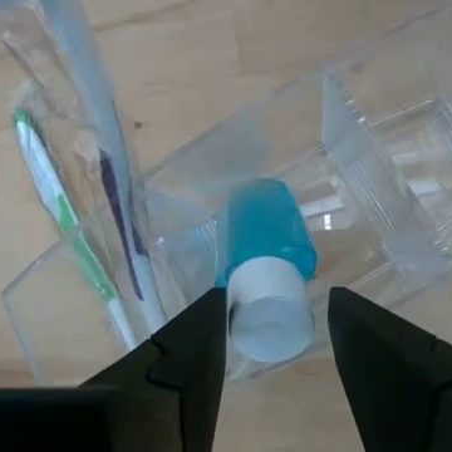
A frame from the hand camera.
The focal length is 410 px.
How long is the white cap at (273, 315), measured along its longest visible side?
1.0 inches.
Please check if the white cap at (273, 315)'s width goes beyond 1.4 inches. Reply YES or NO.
NO.
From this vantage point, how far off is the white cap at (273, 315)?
3.8 inches.
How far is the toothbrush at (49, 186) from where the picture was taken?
9.0 inches.
